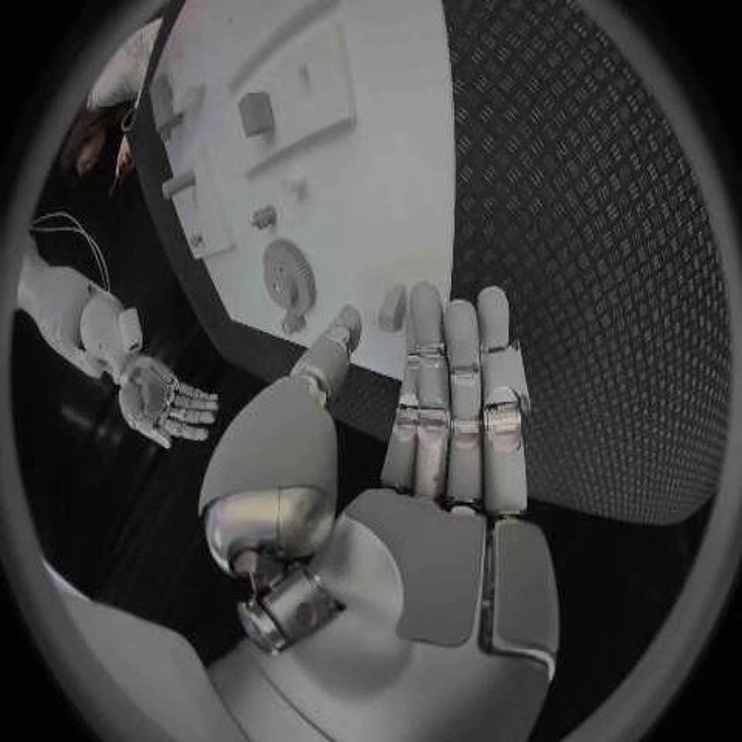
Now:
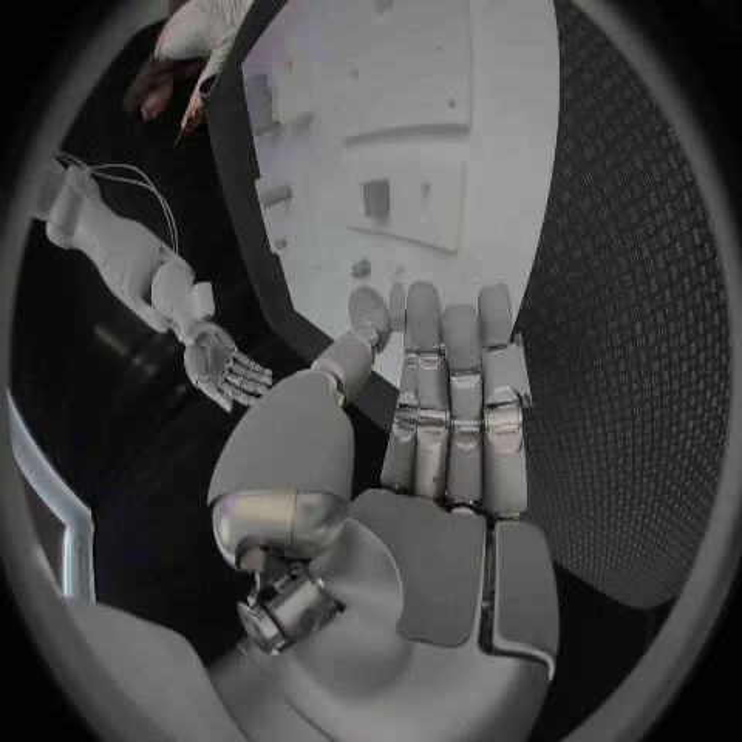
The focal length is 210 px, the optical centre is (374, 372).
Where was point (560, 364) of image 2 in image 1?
[533, 212]
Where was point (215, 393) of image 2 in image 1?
[153, 431]
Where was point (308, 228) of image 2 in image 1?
[215, 206]
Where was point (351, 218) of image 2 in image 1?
[245, 164]
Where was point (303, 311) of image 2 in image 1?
[237, 315]
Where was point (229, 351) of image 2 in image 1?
[168, 384]
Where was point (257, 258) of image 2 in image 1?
[190, 279]
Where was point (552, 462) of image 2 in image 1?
[558, 378]
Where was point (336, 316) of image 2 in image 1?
[262, 301]
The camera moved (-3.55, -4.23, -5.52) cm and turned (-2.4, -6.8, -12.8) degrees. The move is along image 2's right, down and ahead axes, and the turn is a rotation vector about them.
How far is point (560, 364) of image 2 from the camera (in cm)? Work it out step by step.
Same point in image 1: (533, 212)
Lens distortion: too large to triangulate
Depth: about 11.8 cm
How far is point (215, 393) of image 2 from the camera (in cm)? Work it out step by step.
Same point in image 1: (153, 431)
Lens distortion: too large to triangulate
Depth: about 31.7 cm
